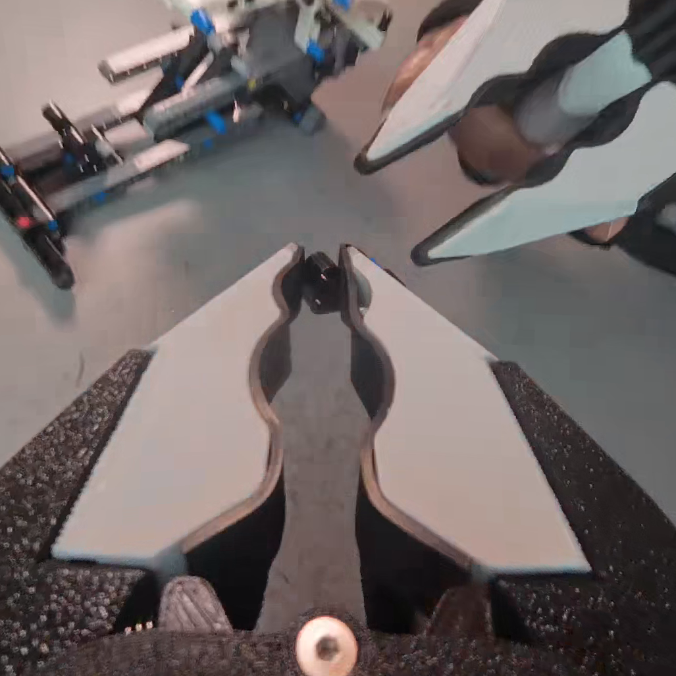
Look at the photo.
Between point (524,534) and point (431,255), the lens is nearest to point (524,534).
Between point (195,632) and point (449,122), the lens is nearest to point (195,632).
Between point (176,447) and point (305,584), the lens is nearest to point (176,447).
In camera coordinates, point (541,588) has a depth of 2.5 inches.
